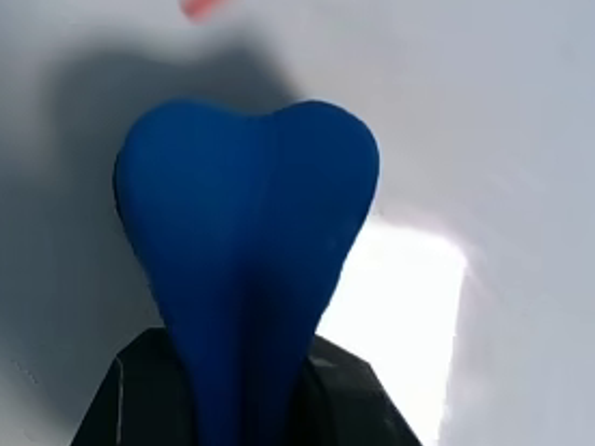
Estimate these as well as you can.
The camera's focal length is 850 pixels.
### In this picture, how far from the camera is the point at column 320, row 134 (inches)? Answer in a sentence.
It's roughly 4.2 inches from the lens.

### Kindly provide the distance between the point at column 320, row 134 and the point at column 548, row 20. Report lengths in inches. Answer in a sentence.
I'd say 2.1 inches.

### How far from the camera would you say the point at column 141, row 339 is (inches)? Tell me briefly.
Maybe 4.2 inches.

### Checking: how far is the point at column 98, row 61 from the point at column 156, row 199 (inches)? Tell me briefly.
About 1.1 inches apart.

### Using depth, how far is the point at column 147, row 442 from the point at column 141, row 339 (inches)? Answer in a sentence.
That's roughly 0.8 inches.

